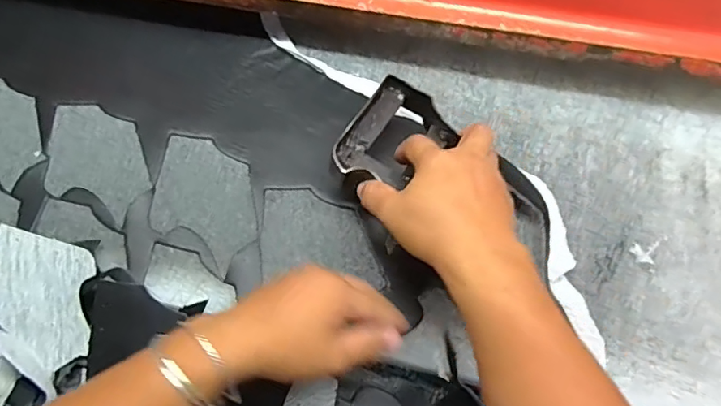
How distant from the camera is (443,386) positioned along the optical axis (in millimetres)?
460

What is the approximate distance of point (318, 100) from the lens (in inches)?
20.55

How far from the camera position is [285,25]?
1.808 feet

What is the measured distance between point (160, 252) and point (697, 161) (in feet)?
1.650

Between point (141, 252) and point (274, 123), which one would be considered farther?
point (274, 123)

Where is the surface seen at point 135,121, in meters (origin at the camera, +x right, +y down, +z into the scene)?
(-0.226, -0.081, 0.504)

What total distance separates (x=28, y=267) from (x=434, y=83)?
42.2 centimetres

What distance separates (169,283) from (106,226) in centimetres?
8.3

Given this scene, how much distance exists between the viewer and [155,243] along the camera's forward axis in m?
0.454

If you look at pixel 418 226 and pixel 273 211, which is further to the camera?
pixel 273 211

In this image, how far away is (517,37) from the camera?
0.495 meters

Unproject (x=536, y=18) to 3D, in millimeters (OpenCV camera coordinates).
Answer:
(151, -161, 487)

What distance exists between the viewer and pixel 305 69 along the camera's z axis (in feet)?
1.774

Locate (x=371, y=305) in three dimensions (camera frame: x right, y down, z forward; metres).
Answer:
(0.006, 0.073, 0.371)

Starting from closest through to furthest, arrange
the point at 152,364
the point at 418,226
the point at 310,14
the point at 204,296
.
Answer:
the point at 152,364
the point at 418,226
the point at 204,296
the point at 310,14

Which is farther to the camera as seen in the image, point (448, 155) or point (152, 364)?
point (448, 155)

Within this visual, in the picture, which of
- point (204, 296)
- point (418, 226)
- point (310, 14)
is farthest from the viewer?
point (310, 14)

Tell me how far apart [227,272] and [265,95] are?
187 millimetres

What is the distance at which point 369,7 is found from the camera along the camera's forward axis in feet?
1.615

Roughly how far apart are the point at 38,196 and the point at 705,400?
23.34 inches

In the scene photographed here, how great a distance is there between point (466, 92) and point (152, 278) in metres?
0.352

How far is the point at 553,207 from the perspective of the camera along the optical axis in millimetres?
490

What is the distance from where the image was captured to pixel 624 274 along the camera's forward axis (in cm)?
47.9
